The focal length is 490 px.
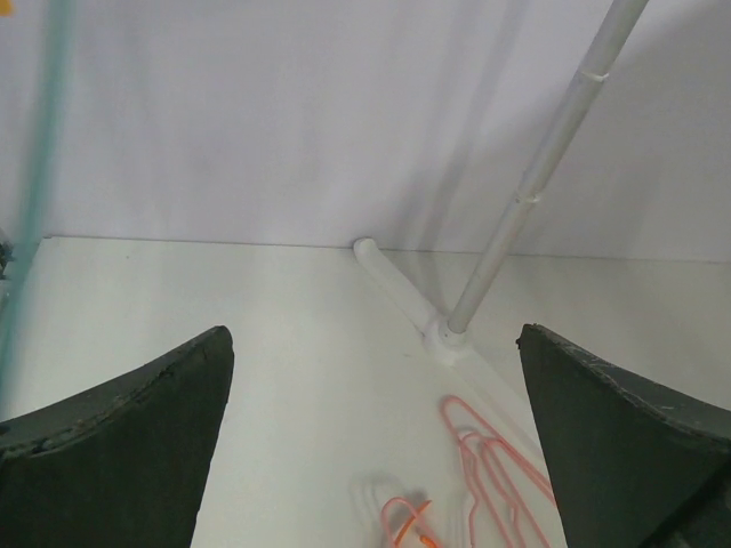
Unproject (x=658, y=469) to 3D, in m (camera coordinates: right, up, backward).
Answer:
(0.046, -0.031, -0.074)

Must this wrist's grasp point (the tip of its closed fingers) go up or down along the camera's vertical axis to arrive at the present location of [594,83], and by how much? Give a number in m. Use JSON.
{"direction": "up", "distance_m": 0.155}

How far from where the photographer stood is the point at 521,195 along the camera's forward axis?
429mm

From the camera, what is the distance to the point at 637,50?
515 mm

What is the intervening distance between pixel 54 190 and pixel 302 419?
391mm

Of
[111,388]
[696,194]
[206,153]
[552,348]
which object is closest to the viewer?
[111,388]

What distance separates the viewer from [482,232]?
27.95 inches

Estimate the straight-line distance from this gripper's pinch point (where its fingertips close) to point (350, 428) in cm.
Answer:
41.0

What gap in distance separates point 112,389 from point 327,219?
1.867ft

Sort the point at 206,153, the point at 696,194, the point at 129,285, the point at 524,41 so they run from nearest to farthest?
1. the point at 524,41
2. the point at 206,153
3. the point at 129,285
4. the point at 696,194

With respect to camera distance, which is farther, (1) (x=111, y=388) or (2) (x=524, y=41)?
(2) (x=524, y=41)

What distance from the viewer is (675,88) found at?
0.555m

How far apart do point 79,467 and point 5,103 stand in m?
0.559

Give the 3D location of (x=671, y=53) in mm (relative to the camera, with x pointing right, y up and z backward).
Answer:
(334, 241, -521)

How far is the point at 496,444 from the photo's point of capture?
0.547 meters

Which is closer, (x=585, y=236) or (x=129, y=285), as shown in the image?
(x=129, y=285)

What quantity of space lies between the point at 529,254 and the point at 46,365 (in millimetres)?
649

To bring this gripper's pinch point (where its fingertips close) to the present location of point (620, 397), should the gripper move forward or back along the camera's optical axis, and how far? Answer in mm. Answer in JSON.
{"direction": "back", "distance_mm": 63}

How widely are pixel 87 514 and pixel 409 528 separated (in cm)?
45.9

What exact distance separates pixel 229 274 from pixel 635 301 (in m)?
0.599

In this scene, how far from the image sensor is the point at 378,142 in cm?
57.2

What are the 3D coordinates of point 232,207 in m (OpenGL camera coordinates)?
(-0.167, 0.084, -0.624)

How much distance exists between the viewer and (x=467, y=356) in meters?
0.597

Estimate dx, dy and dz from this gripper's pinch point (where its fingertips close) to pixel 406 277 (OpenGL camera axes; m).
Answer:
(0.051, 0.013, -0.508)

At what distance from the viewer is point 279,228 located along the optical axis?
66.2 centimetres

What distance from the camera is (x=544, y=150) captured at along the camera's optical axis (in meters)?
0.395

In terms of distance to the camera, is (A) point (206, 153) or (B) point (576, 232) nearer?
(A) point (206, 153)
